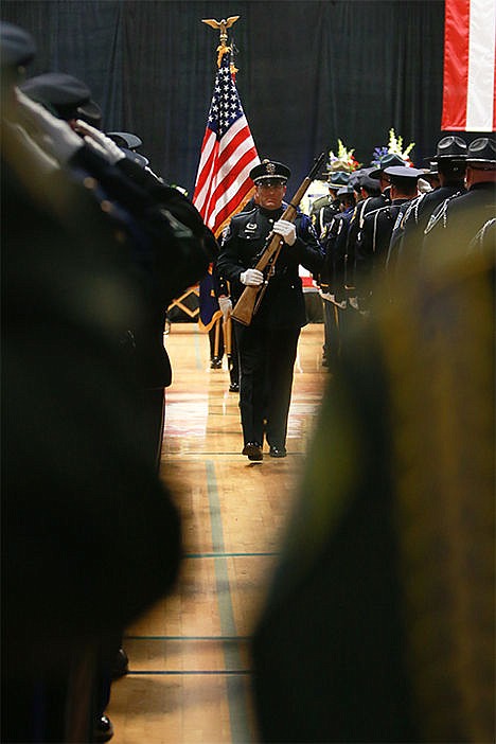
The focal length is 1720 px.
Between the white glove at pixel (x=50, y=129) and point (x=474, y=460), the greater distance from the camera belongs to the white glove at pixel (x=50, y=129).
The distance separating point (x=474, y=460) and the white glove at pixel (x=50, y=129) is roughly 154 centimetres.
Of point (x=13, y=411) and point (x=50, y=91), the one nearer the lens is point (x=13, y=411).
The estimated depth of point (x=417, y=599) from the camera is 389 centimetres.
